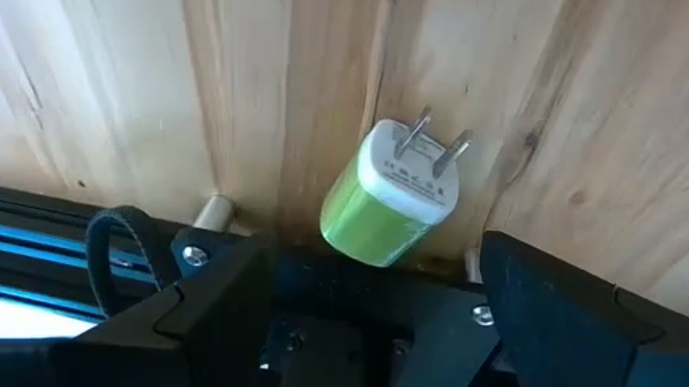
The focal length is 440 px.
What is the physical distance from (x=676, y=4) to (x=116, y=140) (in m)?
0.18

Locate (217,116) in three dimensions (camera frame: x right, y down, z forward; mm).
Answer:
(-43, -26, 146)

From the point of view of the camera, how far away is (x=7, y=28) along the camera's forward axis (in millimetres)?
136

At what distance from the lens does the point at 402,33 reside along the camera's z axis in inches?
4.53

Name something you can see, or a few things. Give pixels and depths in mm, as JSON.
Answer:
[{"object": "green charger", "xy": [388, 196], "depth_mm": 117}]

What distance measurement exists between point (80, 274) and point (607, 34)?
0.816ft

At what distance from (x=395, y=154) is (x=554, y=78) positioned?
4.7cm

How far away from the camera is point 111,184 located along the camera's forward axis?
0.18 m

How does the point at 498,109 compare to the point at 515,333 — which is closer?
the point at 515,333

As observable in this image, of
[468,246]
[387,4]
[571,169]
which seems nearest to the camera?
[387,4]

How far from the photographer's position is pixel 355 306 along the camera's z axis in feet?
0.55

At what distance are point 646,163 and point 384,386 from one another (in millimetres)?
123

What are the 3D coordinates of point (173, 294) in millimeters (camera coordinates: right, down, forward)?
(-28, 17, 72)

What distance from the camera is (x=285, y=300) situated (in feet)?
0.56

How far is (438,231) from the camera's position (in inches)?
6.56

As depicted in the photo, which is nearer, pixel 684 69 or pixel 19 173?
pixel 684 69

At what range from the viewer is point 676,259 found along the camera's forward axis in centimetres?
15.6

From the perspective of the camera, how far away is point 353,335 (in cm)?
17.1
